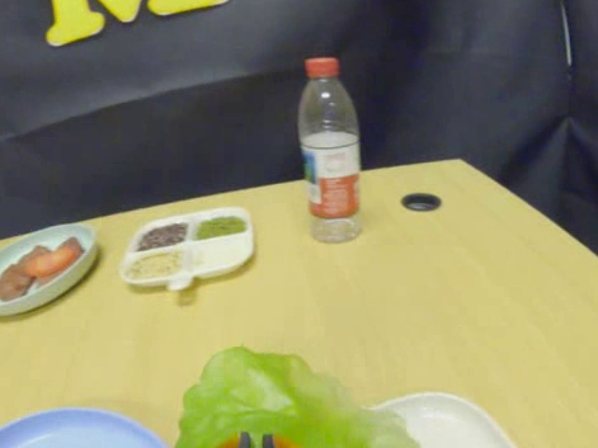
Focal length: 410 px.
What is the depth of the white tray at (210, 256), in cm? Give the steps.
Physical size ≈ 16.6 cm
Opposite edges: (121, 261), (253, 239)
Size in pixels = √((253 - 121)² + (261 - 239)²) = 134 px
Distance = focal length · physical size / size in pixels = 410 · 16.6 / 134 = 50.8 cm
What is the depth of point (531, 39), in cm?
60.6
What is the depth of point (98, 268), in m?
0.514
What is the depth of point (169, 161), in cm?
73.5
